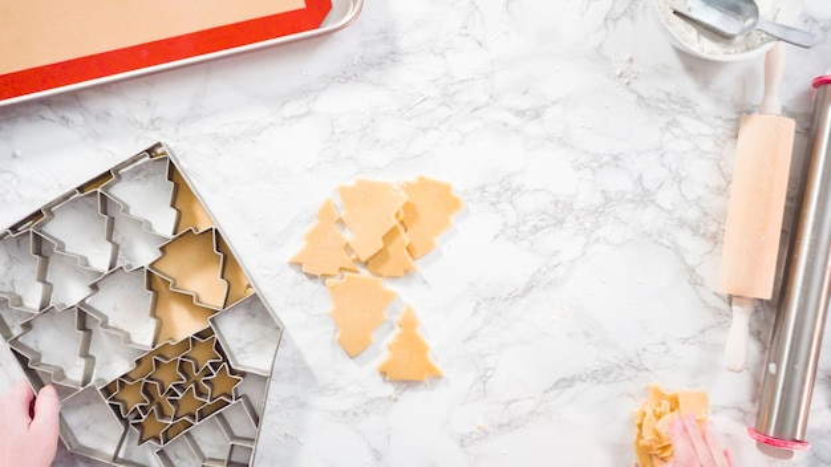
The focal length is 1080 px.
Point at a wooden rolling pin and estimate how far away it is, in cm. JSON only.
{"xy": [755, 207], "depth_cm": 119.5}
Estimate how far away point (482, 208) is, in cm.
125.0
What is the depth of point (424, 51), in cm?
123.7
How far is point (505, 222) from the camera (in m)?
1.252
